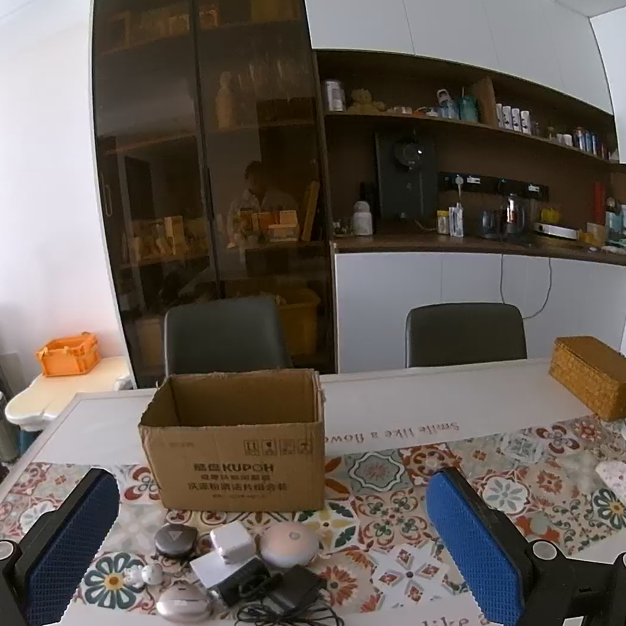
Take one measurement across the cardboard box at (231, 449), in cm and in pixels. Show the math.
Physical size ≈ 20.3 cm
Edge pixels: (229, 373), (234, 511)
Apparent size = sqrt((234 - 229)^2 + (511 - 373)^2) = 138 px
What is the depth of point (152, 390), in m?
0.877
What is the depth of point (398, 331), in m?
1.278
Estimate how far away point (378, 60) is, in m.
1.026
